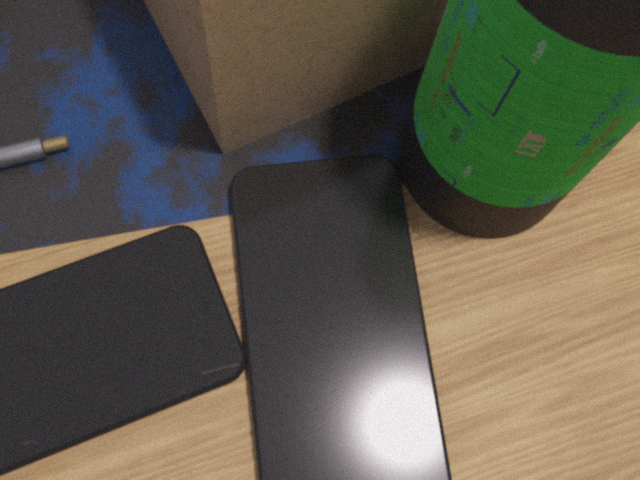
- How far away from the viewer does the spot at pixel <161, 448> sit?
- About 30.8 cm.
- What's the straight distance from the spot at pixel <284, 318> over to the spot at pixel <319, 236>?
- About 3.8 cm.
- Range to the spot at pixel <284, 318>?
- About 31.8 cm.
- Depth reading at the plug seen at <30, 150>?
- About 33.4 cm.
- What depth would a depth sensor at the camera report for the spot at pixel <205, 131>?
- About 35.0 cm.
